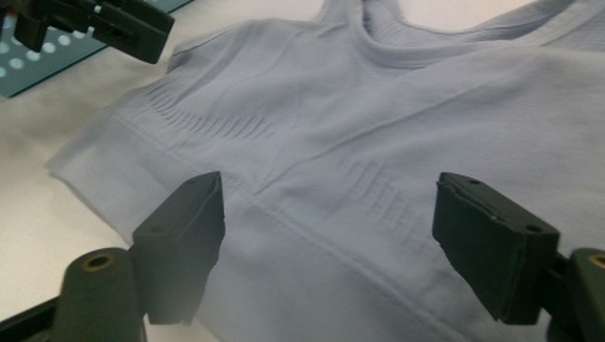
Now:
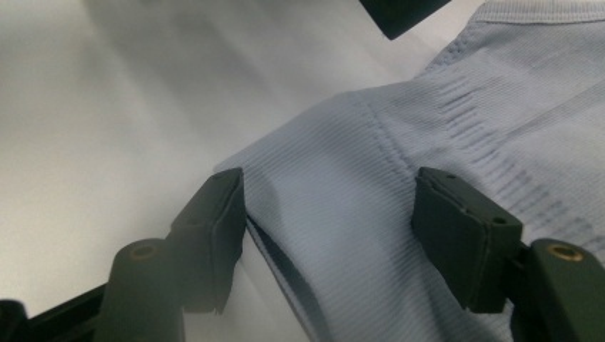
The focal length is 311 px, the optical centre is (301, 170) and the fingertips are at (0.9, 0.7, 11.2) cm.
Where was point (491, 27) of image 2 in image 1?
[177, 56]
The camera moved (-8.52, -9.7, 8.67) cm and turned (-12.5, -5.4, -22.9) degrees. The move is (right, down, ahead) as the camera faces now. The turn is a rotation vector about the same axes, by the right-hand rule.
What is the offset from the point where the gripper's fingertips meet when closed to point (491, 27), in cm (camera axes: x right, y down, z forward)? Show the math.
Same point in image 1: (177, 56)
Lens distortion: small
Without the rotation = (177, 56) rotated by (12.5, 5.4, 22.9) degrees = (269, -63)
Shift in x = 269 - 491 = -222 px
Pixels from centre = 269 - 301 = -32 px
Depth = (focal length · move right - pixels from centre · move ahead) / shift = (311 · (-8.52) - (-32) · 8.67) / (-222) = (-2649.72 - (-277.44)) / (-222) = -2372.28 / (-222) = 10.7 cm
Right of the camera = (x - centre x) · depth / focal length = (491 - 301) · 10.7 / 311 = 6.5 cm
Down from the camera = (y - centre y) · depth / focal length = (27 - 170) · 10.7 / 311 = -4.9 cm
Offset = (right, down, depth) - fingertips = (6.5, -4.9, 10.7) - (0.9, 0.7, 11.2) = (5.6, -5.6, -0.5) cm
Between the fingers? no
